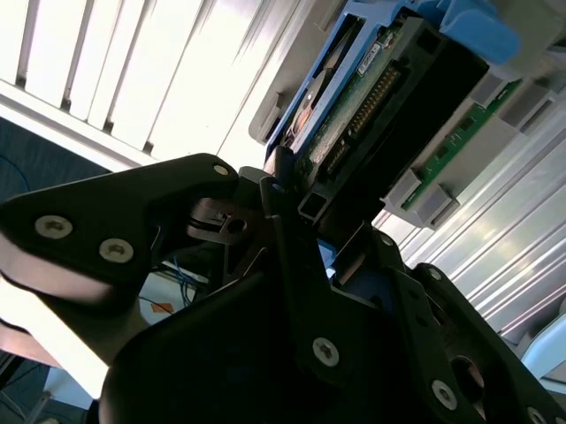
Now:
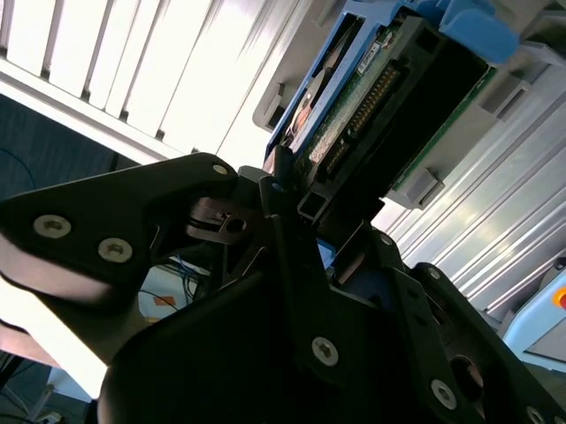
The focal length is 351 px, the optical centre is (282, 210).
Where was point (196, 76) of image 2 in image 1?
[187, 84]
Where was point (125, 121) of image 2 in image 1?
[109, 133]
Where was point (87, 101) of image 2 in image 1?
[67, 111]
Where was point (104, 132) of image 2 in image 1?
[87, 144]
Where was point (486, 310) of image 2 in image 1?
[501, 331]
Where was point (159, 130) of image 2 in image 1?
[147, 142]
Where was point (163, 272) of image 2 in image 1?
[160, 279]
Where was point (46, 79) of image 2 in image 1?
[22, 88]
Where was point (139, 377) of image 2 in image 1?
on the gripper
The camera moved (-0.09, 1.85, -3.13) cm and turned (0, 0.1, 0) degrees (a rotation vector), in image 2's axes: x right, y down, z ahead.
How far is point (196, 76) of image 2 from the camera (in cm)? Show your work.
Match in image 1: (187, 84)
Lens distortion: small
Corrected for the turn = (187, 84) rotated by (0, -0.1, 0) degrees = (186, 84)
Parallax in x = 186 − 196 = -10 px
Pixels from centre = 186 − 282 = -96 px
Depth = (focal length × move right − pixels from centre × move ahead) ÷ parallax = (351 × (-0.09) − (-96) × (-3.13)) ÷ (-10) = (-31.59 − 300.48) ÷ (-10) = -332.07 ÷ (-10) = 33.2 cm
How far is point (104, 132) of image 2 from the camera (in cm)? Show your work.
Match in image 1: (87, 144)
Lens distortion: small
Corrected for the turn = (87, 144) rotated by (0, -0.1, 0) degrees = (86, 144)
Parallax in x = 86 − 104 = -18 px
Pixels from centre = 86 − 282 = -196 px
Depth = (focal length × move right − pixels from centre × move ahead) ÷ parallax = (351 × (-0.09) − (-196) × (-3.13)) ÷ (-18) = (-31.59 − 613.48) ÷ (-18) = -645.07 ÷ (-18) = 35.8 cm
